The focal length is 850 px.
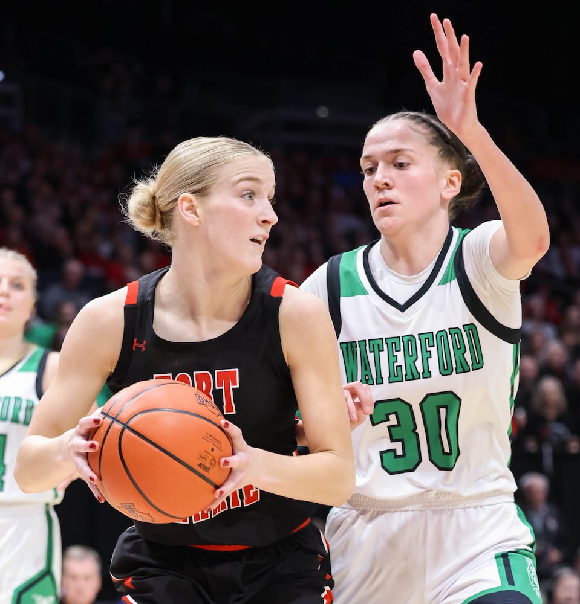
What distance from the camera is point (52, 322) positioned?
7.98 metres

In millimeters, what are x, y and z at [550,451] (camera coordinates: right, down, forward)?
(2267, 1302, 7414)

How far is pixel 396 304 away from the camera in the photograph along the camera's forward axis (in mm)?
3416

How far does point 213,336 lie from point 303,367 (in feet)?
1.00

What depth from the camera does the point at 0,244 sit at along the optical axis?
947cm

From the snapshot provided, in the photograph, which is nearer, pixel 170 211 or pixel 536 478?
pixel 170 211

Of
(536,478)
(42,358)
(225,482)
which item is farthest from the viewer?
(536,478)

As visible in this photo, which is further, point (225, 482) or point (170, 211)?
point (170, 211)

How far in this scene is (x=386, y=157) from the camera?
11.4 ft

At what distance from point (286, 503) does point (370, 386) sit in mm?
783

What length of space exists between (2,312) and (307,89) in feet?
42.7

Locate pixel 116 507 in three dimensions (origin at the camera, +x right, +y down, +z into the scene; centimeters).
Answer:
(-47, 55, 230)

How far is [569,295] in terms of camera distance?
1216 centimetres

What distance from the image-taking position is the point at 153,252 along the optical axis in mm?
10203

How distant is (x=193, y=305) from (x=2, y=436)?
2.22m

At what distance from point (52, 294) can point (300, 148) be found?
28.0 feet

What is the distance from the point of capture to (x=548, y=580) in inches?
283

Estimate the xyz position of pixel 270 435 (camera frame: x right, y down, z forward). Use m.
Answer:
(-0.06, 0.42, 2.69)

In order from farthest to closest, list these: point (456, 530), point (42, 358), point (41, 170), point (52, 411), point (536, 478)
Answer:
point (41, 170) → point (536, 478) → point (42, 358) → point (456, 530) → point (52, 411)

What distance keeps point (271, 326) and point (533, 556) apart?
1.36 meters

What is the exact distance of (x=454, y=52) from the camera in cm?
301

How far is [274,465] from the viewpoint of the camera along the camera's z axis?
2.34 meters

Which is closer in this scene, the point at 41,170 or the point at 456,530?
the point at 456,530
